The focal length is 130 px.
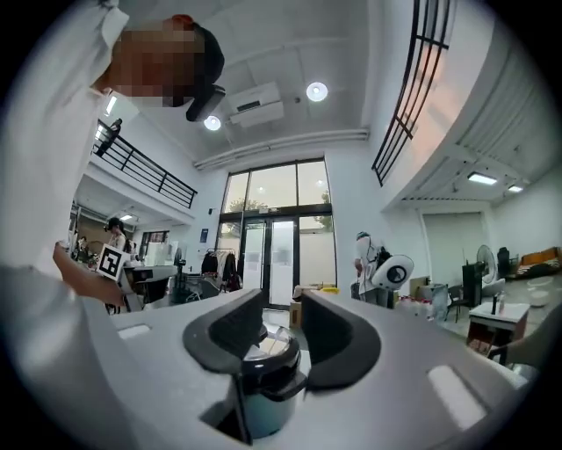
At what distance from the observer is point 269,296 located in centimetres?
324.7

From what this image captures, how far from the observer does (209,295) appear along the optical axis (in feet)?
6.75

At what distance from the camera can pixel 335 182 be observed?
11.282 ft

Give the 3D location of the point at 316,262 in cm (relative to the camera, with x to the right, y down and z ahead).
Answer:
(92.6, 92.4, 322.8)

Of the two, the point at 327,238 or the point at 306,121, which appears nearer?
the point at 327,238

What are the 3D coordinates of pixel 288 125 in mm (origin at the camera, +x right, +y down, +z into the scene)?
(308, -3625, 4110)

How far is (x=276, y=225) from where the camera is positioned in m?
3.83

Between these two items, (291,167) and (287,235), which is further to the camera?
(291,167)

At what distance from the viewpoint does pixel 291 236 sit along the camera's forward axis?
3616 millimetres

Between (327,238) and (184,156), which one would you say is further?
(184,156)

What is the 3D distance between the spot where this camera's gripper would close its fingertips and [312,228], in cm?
353.8

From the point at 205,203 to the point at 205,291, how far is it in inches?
132.71

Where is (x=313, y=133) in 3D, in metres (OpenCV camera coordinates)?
(1.038, -2.831, 3.509)

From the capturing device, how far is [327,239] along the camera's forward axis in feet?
10.94

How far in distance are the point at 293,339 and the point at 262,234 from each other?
364.9 cm

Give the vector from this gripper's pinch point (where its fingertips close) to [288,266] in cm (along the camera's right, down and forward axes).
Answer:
(23.0, 101.7, 327.5)

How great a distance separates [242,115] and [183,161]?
2833 mm

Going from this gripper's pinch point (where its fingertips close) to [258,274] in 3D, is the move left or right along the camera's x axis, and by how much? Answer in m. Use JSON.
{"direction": "left", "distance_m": 0.580}

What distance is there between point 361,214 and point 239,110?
4098 mm

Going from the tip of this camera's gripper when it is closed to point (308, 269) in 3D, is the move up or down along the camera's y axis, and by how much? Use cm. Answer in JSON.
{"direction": "down", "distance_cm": 104.9}

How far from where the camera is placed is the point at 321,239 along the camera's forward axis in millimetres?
3375

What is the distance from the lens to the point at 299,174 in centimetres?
414.1

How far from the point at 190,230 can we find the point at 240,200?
209.0cm

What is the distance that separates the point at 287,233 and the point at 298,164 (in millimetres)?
2413

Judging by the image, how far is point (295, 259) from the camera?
3381mm
